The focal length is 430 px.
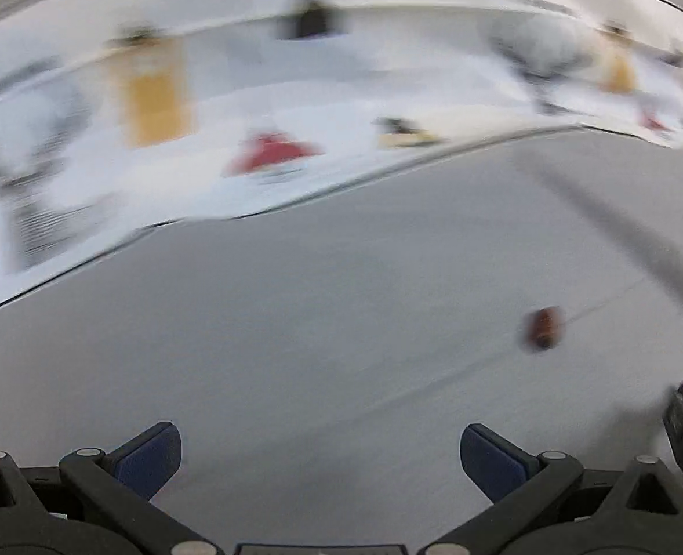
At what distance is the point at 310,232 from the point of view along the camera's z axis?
334 mm

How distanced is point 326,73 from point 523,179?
21.9 cm

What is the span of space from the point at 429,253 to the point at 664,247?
0.235m

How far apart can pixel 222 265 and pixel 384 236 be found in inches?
4.92

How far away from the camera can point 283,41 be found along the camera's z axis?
0.368 metres

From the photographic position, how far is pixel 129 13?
307 millimetres

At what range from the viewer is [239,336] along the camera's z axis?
0.273 m

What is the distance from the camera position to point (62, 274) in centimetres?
30.5

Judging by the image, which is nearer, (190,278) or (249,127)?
(190,278)

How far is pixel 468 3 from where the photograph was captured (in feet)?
1.253

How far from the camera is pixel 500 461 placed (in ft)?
0.341

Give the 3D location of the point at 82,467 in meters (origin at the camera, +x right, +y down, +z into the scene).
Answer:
(-0.058, 0.041, 0.077)

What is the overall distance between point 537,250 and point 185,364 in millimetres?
280

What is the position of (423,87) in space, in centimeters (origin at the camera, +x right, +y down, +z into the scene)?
(9.1, -21.0, 43.7)

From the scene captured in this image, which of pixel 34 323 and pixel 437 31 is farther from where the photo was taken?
pixel 437 31

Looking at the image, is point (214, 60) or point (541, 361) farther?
point (214, 60)

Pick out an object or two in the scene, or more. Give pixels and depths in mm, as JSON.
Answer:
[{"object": "grey table", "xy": [279, 342], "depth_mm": 271}]

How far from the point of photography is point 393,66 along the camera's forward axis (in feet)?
1.364
